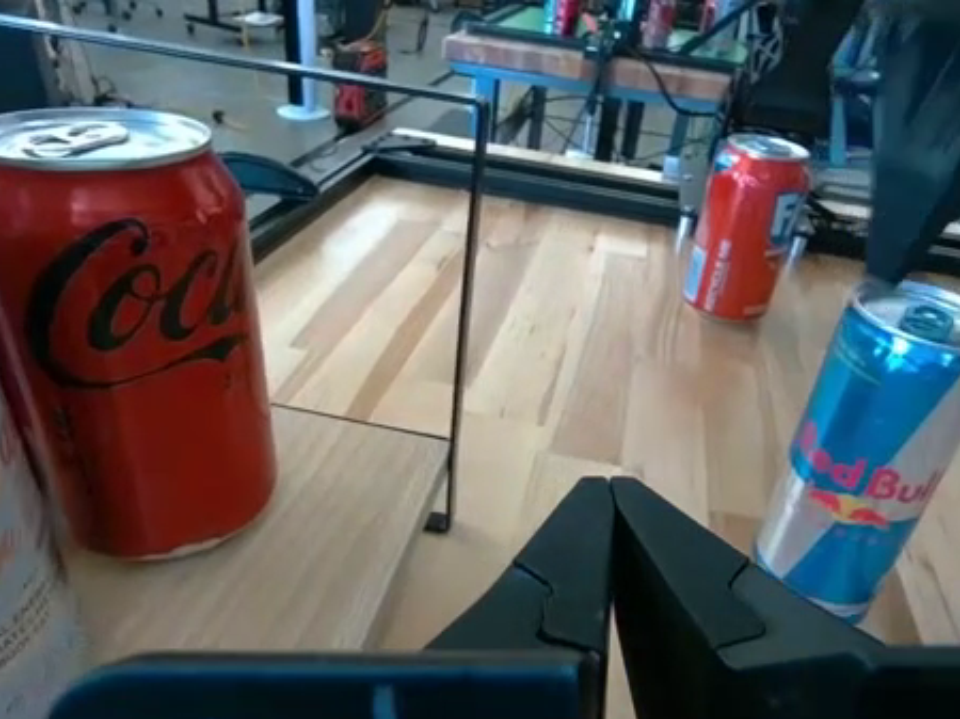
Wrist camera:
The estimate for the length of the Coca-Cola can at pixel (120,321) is 12.6 cm.
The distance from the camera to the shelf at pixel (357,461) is 26.7 cm.
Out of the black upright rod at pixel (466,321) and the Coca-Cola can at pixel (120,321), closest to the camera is the Coca-Cola can.
